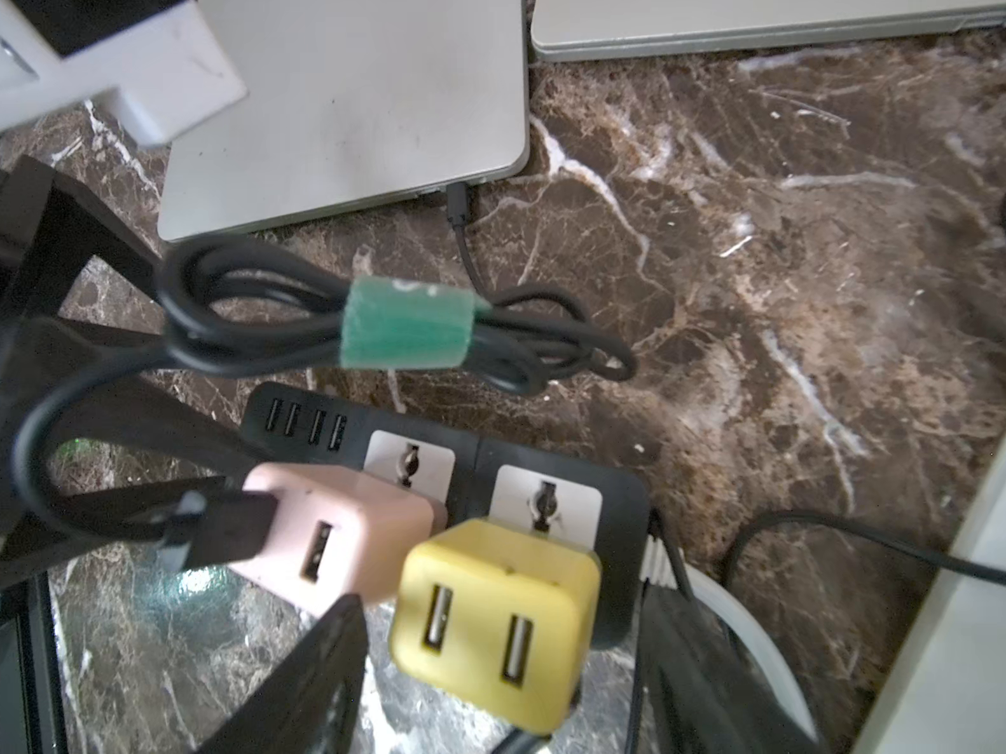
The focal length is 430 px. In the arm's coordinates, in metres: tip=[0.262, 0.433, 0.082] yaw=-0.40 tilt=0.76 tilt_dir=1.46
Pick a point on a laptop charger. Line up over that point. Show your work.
Laptop charger: at (498, 591)
Going straight down, the gripper lands at: (508, 615)
Gap right in the image ≈ 0.000 m
Gap up in the image ≈ 0.006 m
Image right, in the arm's axes = (cos(yaw), sin(yaw)) = (cos(-0.40), sin(-0.40)) = (0.921, -0.389)
Image up, in the arm's axes = (-sin(yaw), cos(yaw)) = (0.389, 0.921)
Move = gap right · image right + gap up · image up = 0.000 · (0.921, -0.389) + 0.006 · (0.389, 0.921) = (0.002, 0.006) m
Goal = tip + move = (0.262, 0.433) + (0.002, 0.006) = (0.264, 0.439) m
Length of the move = √(0.002² + 0.006²) = 0.006 m
Lined up already (within 0.02 m)? 0.006 < 0.02, so yes
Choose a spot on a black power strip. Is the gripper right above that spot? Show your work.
Black power strip: at (307, 427)
Going straight down, the gripper lands at: (508, 615)
Gap right in the image ≈ -0.089 m
Gap up in the image ≈ 0.046 m
Image right, in the arm's axes = (cos(yaw), sin(yaw)) = (cos(-0.40), sin(-0.40)) = (0.921, -0.389)
Image up, in the arm's axes = (-sin(yaw), cos(yaw)) = (0.389, 0.921)
Move = gap right · image right + gap up · image up = -0.089 · (0.921, -0.389) + 0.046 · (0.389, 0.921) = (-0.064, 0.077) m
Goal = tip + move = (0.262, 0.433) + (-0.064, 0.077) = (0.198, 0.510) m
Length of the move = √((-0.064)² + 0.077²) = 0.100 m
Lined up (within 0.02 m)? 0.100 ≥ 0.02, so no
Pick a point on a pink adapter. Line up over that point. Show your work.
Pink adapter: at (350, 525)
Going straight down, the gripper lands at: (508, 615)
Gap right in the image ≈ -0.037 m
Gap up in the image ≈ 0.017 m
Image right, in the arm's axes = (cos(yaw), sin(yaw)) = (cos(-0.40), sin(-0.40)) = (0.921, -0.389)
Image up, in the arm's axes = (-sin(yaw), cos(yaw)) = (0.389, 0.921)
Move = gap right · image right + gap up · image up = -0.037 · (0.921, -0.389) + 0.017 · (0.389, 0.921) = (-0.027, 0.030) m
Goal = tip + move = (0.262, 0.433) + (-0.027, 0.030) = (0.235, 0.463) m
Length of the move = √((-0.027)² + 0.030²) = 0.040 m
Lined up already (within 0.02 m)? 0.040 ≥ 0.02, so no
